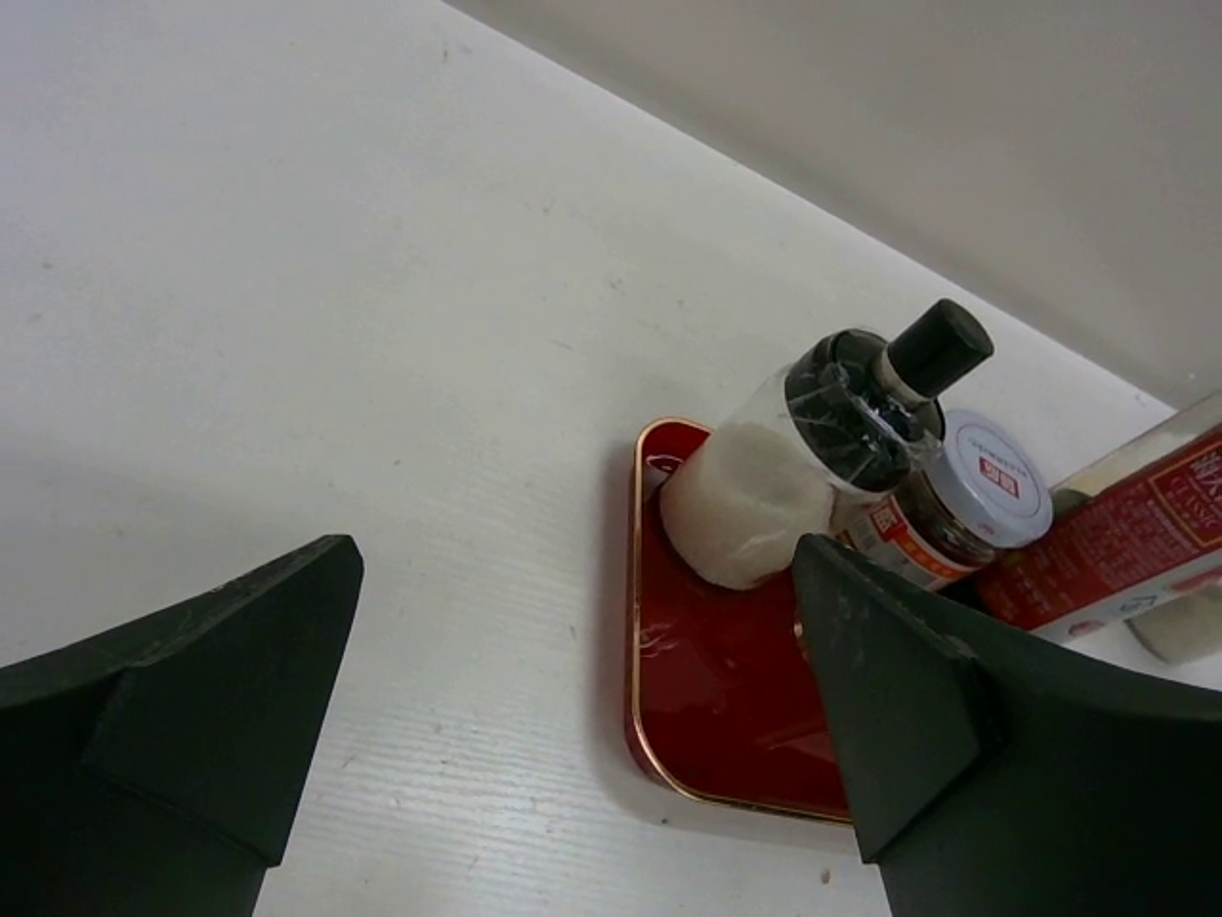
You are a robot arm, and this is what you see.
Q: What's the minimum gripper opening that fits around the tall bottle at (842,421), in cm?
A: Something like 5.7 centimetres.
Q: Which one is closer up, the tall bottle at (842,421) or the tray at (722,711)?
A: The tall bottle.
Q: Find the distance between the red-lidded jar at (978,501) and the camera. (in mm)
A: 282 millimetres.
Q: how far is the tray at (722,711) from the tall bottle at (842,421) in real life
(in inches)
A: About 4.9 inches, straight-line.
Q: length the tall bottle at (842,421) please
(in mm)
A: I'd guess 143 millimetres.
